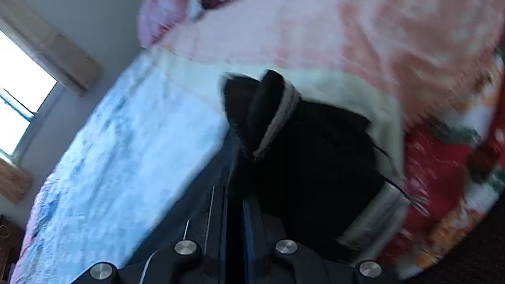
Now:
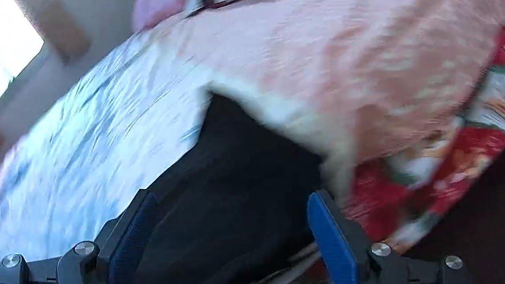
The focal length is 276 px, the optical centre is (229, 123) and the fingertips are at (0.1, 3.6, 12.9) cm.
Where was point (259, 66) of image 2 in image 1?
[273, 47]
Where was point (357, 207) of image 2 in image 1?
[413, 180]
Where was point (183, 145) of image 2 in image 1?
[205, 146]
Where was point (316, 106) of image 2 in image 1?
[344, 70]
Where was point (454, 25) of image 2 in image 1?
out of view
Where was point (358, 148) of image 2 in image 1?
[402, 106]
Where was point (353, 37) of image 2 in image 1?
out of view
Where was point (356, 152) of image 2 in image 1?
[401, 111]
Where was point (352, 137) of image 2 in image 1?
[393, 94]
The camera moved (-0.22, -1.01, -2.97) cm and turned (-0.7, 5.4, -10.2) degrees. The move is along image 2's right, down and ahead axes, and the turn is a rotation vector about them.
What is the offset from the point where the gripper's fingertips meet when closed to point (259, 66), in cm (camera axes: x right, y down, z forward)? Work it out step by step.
In image 1: (273, 47)
Lens distortion: too large to triangulate
Depth ~ 32.2 cm
Right of the camera ~ 3.6 cm
Down from the camera ~ -6.8 cm
Offset = (right, down, depth) - fingertips = (3.6, -6.8, 32.2) - (0.1, 3.6, 12.9) = (3.5, -10.4, 19.3) cm
Is that point where the fingertips would close? no
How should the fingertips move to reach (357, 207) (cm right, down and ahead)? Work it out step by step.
In image 1: (413, 180)
Lens distortion: too large to triangulate
Depth ~ 16.0 cm
Right of the camera ~ 8.3 cm
Down from the camera ~ 5.5 cm
Offset = (right, down, depth) - fingertips = (8.3, 5.5, 16.0) - (0.1, 3.6, 12.9) = (8.2, 1.9, 3.1) cm
Is that point where the fingertips would close? no
